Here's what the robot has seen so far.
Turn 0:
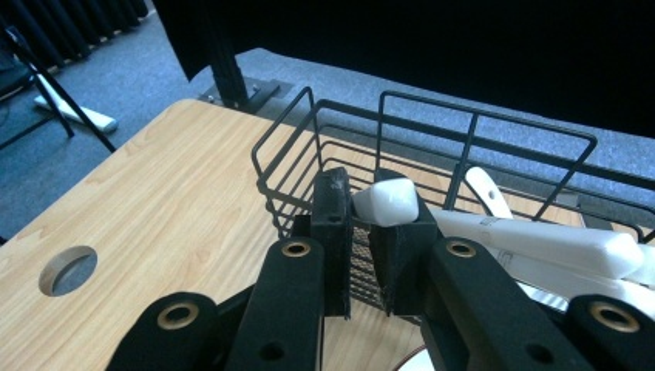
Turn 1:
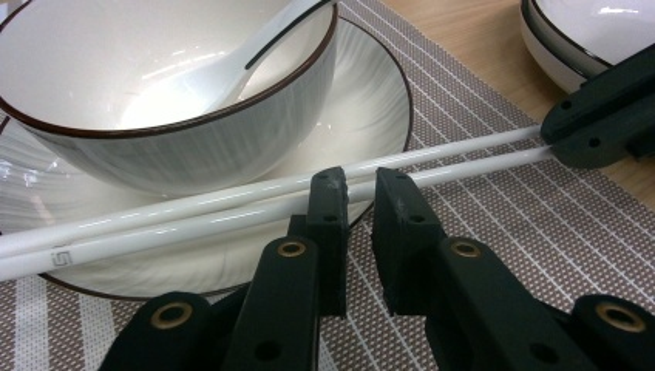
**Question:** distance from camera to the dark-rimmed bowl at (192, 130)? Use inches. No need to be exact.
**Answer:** 3 inches

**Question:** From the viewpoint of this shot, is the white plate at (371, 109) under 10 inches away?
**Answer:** yep

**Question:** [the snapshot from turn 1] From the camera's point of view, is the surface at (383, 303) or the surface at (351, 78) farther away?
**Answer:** the surface at (351, 78)

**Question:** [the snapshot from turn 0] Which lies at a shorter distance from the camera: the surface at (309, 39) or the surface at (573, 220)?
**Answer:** the surface at (573, 220)

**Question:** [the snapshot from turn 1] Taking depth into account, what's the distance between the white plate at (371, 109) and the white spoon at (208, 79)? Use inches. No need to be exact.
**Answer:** 3 inches

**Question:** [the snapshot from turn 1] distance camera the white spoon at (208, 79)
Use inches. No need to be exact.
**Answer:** 6 inches

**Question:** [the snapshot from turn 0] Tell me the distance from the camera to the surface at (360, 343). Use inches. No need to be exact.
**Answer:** 10 inches

